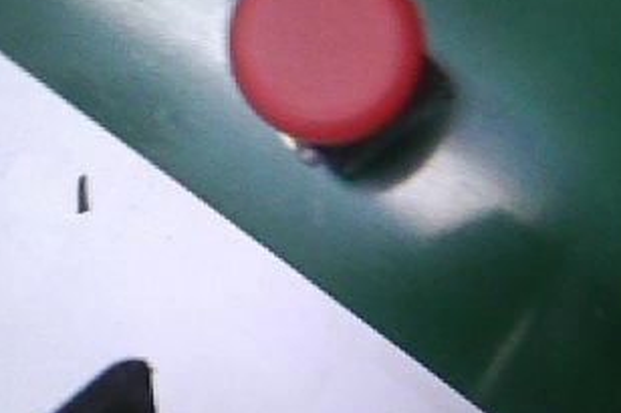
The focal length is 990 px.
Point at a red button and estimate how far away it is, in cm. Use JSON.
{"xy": [325, 33], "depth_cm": 18.7}
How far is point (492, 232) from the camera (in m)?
0.256
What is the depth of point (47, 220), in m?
0.328
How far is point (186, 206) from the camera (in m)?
0.330
